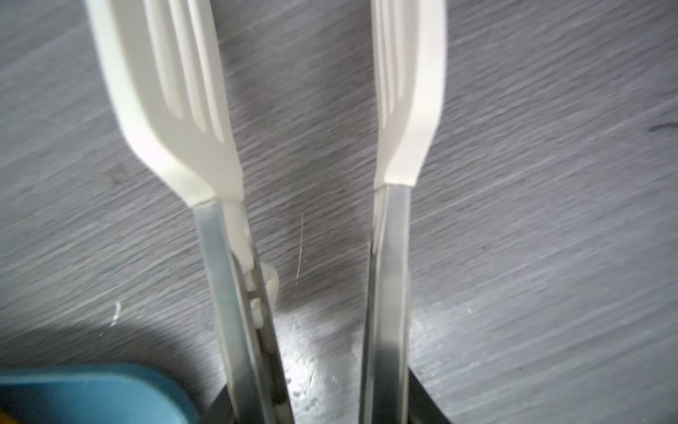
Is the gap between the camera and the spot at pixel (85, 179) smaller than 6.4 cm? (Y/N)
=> N
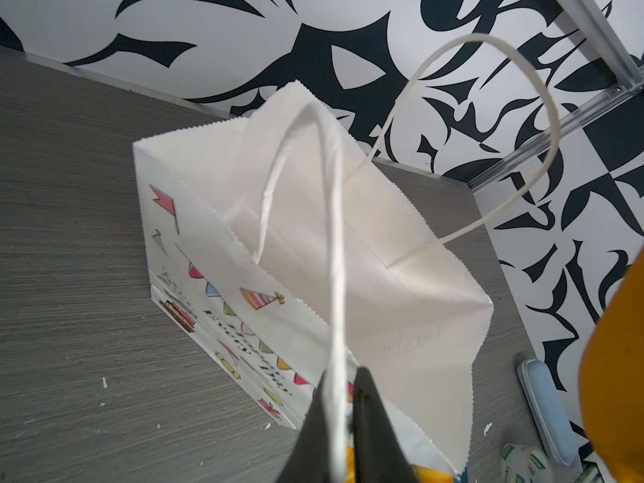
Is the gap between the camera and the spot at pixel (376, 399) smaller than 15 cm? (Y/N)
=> Y
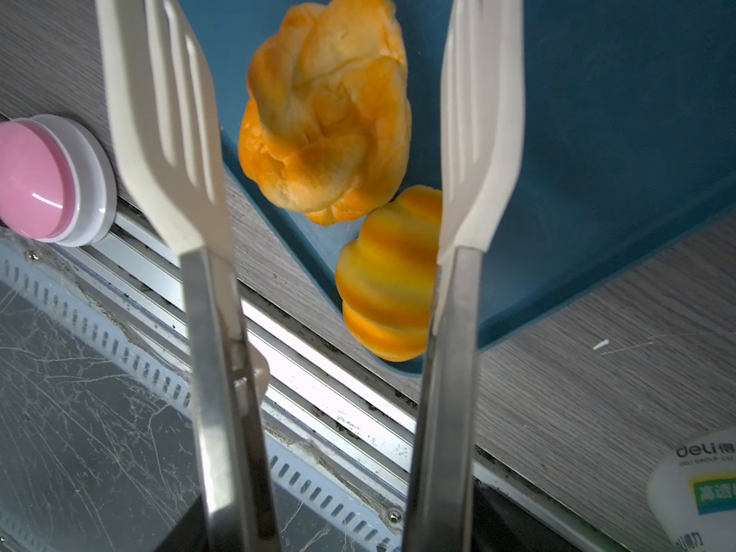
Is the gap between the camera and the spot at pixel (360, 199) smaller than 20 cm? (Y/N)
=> Y
